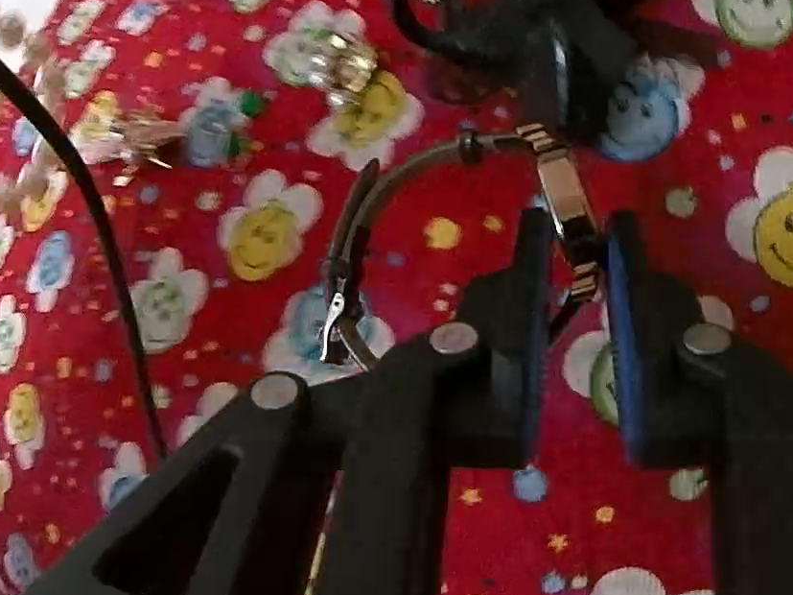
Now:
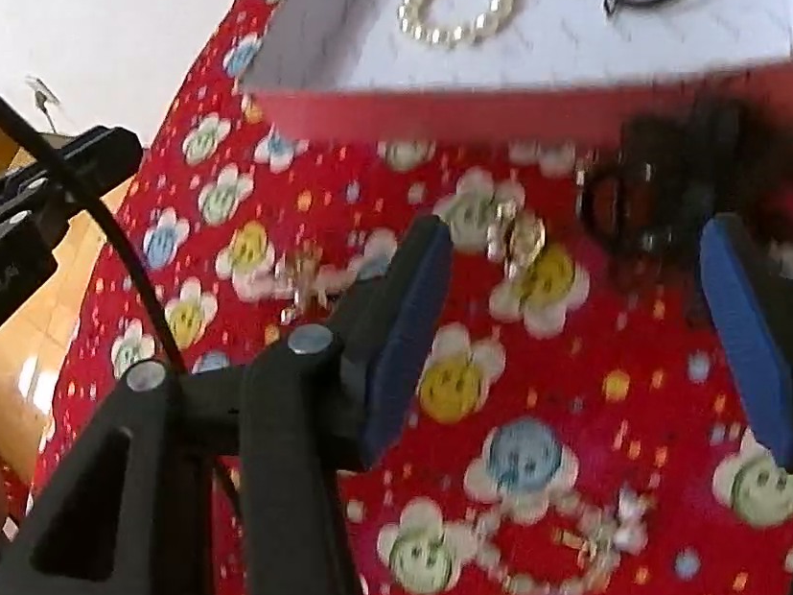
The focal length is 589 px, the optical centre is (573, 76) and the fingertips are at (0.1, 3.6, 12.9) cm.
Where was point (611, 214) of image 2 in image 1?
[434, 11]
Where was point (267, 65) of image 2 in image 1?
out of view
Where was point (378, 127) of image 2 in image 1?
out of view
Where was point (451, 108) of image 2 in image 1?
out of view
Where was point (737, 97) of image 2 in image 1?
out of view
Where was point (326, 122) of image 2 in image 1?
out of view
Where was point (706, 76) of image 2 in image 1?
out of view
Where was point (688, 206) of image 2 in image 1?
out of view
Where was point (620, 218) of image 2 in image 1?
[448, 16]
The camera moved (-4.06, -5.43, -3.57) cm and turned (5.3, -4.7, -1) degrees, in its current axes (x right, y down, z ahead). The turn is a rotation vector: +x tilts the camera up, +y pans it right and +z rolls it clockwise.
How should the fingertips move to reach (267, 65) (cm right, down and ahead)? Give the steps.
In image 1: out of view, so can't triangulate
Depth ≈ 29.9 cm
Right of the camera ≈ -17.2 cm
Down from the camera ≈ -0.6 cm
From the fingertips = (right, down, depth) - fingertips = (-17.2, -0.6, 29.9) - (0.1, 3.6, 12.9) = (-17.3, -4.2, 17.0) cm
Would the fingertips close on that exact spot? no
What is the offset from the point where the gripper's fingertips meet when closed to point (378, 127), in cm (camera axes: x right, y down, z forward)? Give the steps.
In image 1: out of view, so can't triangulate
Depth ≈ 27.5 cm
Right of the camera ≈ -9.5 cm
Down from the camera ≈ 2.5 cm
From the fingertips = (right, down, depth) - fingertips = (-9.5, 2.5, 27.5) - (0.1, 3.6, 12.9) = (-9.6, -1.1, 14.6) cm
Would the fingertips close on that exact spot? no
